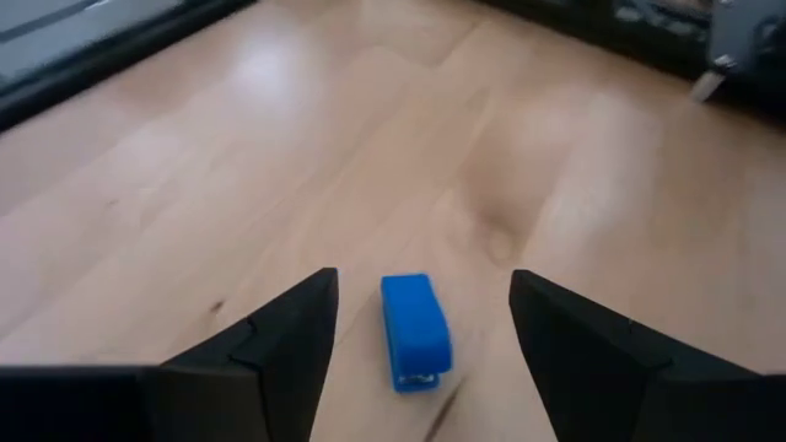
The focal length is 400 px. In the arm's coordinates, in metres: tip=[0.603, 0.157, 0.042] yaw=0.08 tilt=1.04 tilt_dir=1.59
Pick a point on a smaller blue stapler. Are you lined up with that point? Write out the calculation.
Smaller blue stapler: pixel (415, 324)
Where the gripper would land if lowered vertically: (416, 324)
Offset right in the image ≈ 0.000 m
Offset up in the image ≈ 0.000 m
Image right, in the arm's axes = (cos(yaw), sin(yaw)) = (cos(0.08), sin(0.08)) = (0.997, 0.080)
Image up, in the arm's axes = (-sin(yaw), cos(yaw)) = (-0.080, 0.997)
Move = offset right * image right + offset up * image up = 0.000 * (0.997, 0.080) + 0.000 * (-0.080, 0.997) = (0.000, 0.000) m
Goal = tip + move = (0.603, 0.157) + (0.000, 0.000) = (0.603, 0.157) m
Length of the move = sqrt(0.000^2 + 0.000^2) = 0.000 m
Lined up (within 0.02 m)? 0.000 < 0.02, so yes
